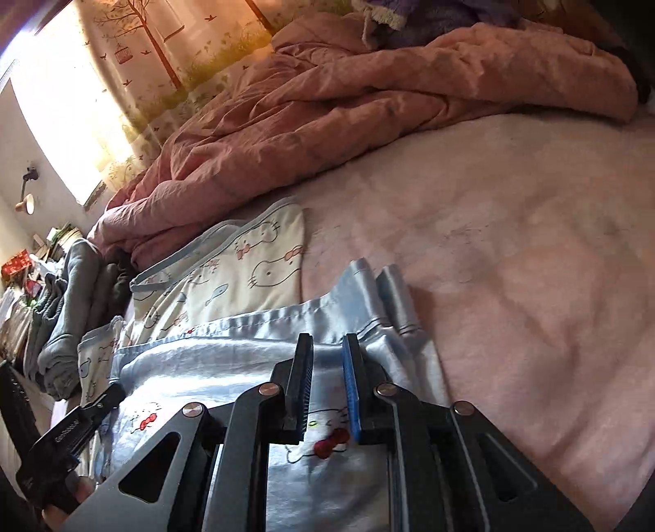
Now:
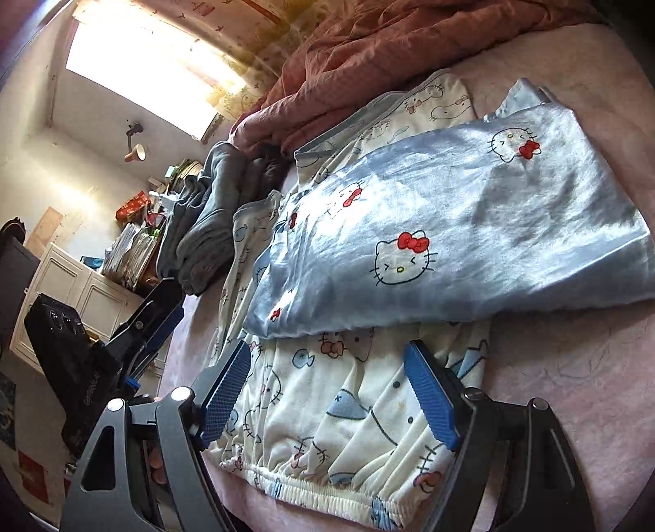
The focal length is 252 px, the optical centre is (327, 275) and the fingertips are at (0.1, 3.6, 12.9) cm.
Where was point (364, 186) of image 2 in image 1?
[157, 414]
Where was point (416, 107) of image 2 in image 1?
[244, 252]
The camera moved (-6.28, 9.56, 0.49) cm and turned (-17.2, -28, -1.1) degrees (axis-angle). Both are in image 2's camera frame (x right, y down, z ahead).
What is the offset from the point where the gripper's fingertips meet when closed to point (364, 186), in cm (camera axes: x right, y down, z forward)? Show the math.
Match in image 1: (157, 414)
Lens distortion: too large to triangulate
Depth ≈ 15.2 cm
Right of the camera ≈ 2.4 cm
Down from the camera ≈ -5.7 cm
From the fingertips = (right, down, depth) − fingertips = (2.4, -5.7, 15.2) − (0.1, 3.6, 12.9) = (2.3, -9.3, 2.3) cm
Between the fingers? no
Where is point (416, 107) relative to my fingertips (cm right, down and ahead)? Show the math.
Match in image 1: (244, 252)
Lens distortion: too large to triangulate
Depth ≈ 22.3 cm
Right of the camera ≈ 10.0 cm
Down from the camera ≈ -19.0 cm
From the fingertips = (right, down, depth) − fingertips = (10.0, -19.0, 22.3) − (0.1, 3.6, 12.9) = (9.9, -22.6, 9.4) cm
Between the fingers? no
